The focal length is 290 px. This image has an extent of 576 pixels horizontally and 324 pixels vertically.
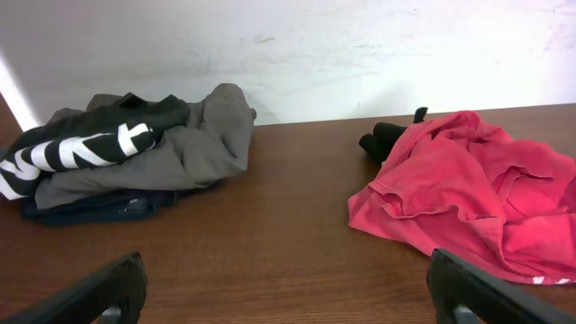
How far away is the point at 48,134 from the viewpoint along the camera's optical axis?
1.404 feet

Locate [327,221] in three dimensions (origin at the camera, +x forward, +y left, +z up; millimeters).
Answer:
(357, -46, -72)

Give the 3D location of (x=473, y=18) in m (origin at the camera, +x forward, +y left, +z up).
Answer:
(0.527, -0.337, 0.263)

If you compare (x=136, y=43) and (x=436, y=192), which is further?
(x=136, y=43)

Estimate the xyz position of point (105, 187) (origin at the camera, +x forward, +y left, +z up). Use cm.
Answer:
(36.5, 23.1, -3.2)

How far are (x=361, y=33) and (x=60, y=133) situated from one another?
0.521m

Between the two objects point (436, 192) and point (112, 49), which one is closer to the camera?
point (436, 192)

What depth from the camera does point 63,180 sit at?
0.369 metres

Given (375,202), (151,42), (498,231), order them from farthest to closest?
1. (151,42)
2. (375,202)
3. (498,231)

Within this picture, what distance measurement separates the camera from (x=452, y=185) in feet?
1.004

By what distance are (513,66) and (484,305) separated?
67.7cm

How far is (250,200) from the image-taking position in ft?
1.328

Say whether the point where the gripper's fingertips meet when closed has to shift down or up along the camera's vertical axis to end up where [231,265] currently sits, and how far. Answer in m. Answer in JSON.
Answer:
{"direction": "down", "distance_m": 0.075}

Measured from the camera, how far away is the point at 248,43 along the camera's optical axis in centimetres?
54.9

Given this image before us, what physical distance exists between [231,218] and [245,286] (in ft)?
0.350

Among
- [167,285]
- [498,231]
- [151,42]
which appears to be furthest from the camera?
[151,42]

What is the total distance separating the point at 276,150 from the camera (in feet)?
1.719

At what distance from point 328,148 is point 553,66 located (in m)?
0.486

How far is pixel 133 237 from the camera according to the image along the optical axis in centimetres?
35.5

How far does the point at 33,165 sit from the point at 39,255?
0.118 m

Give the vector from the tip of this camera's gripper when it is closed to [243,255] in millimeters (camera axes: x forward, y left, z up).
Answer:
(224, 49, -68)

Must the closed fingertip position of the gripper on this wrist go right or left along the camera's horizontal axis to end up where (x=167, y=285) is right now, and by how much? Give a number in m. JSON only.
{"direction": "left", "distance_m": 0.120}

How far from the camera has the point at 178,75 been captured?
22.83 inches

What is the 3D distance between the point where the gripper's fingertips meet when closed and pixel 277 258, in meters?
0.227

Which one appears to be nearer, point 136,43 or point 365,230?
point 365,230

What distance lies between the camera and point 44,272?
0.315 meters

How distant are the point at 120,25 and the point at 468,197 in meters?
0.622
